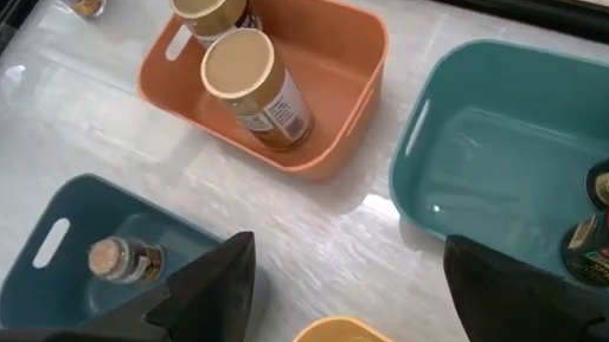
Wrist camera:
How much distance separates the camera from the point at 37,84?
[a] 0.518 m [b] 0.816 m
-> a
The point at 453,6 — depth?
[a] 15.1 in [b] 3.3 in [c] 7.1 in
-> a
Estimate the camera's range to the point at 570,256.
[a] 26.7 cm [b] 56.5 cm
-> a
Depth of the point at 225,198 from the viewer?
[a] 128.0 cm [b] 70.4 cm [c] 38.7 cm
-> c
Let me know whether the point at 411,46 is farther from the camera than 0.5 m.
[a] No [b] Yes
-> a
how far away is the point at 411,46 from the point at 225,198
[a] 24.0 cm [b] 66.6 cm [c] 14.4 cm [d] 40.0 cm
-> a
